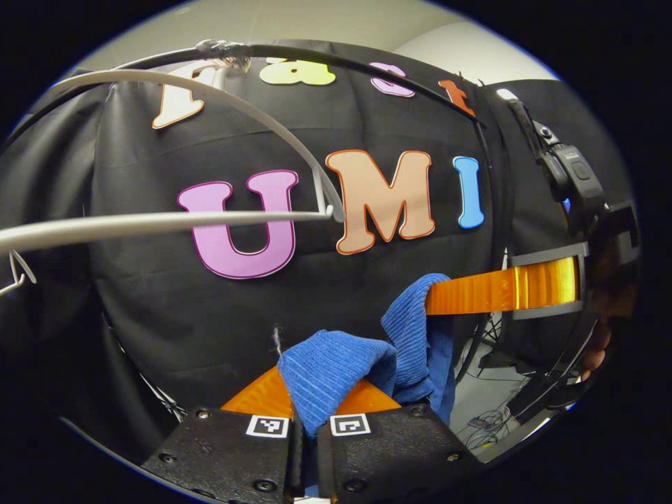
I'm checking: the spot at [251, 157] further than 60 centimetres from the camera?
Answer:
nope
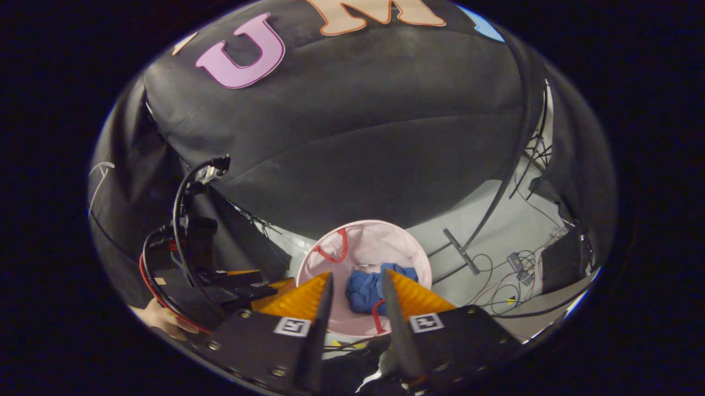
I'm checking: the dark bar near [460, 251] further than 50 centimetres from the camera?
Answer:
yep
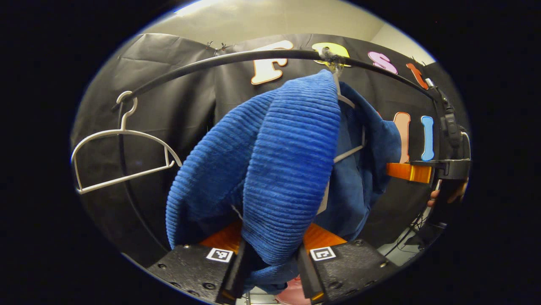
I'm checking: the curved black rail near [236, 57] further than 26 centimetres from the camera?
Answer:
nope
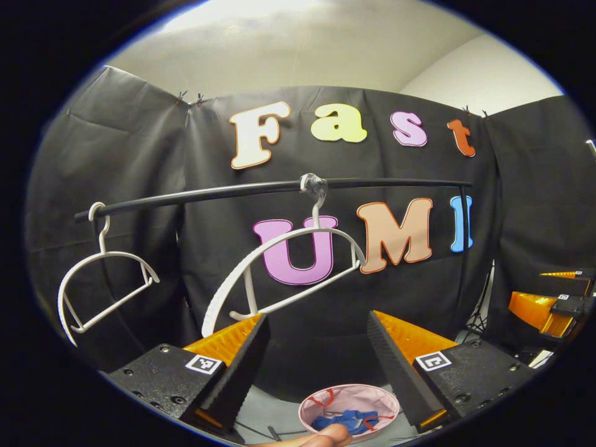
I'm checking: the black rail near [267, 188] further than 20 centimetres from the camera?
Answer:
yep
